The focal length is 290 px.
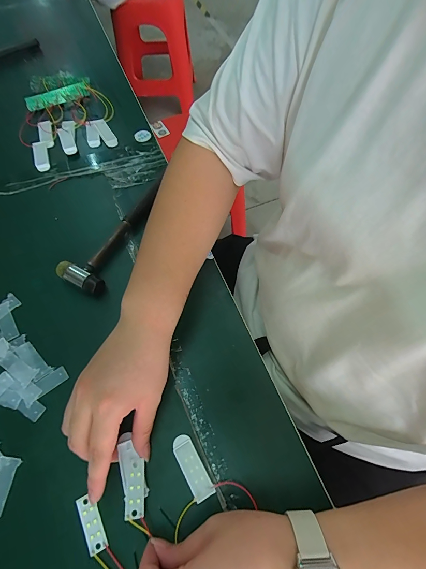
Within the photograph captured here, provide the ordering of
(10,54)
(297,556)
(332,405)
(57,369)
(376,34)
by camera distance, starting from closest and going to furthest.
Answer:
(376,34) → (297,556) → (332,405) → (57,369) → (10,54)

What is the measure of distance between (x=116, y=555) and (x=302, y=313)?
10.86 inches

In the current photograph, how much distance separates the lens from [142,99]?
146.3 cm

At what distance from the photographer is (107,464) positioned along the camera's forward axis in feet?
0.803

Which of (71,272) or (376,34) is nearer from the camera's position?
(376,34)

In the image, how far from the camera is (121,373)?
254 mm

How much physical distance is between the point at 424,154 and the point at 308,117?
0.307 ft

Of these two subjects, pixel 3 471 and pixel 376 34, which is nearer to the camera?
pixel 376 34

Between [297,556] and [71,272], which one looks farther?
[71,272]

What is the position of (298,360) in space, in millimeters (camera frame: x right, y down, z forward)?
(90, 79, 306)

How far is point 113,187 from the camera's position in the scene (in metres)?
0.445

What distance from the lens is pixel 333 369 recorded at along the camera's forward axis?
0.265 meters

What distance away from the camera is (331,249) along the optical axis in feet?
0.800

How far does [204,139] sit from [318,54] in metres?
0.136

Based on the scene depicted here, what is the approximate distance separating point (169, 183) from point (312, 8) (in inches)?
7.54

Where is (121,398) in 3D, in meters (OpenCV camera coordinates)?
(-0.077, 0.096, 0.247)

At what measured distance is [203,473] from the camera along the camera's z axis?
0.932 feet

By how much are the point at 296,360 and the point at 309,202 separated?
0.165m

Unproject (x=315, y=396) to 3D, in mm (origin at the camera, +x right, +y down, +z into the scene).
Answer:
(106, 115, 301)

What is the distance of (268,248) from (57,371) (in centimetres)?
28.5

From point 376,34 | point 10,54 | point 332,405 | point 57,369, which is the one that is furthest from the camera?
point 10,54

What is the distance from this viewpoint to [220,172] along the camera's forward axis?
0.323 meters

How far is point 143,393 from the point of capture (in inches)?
10.42
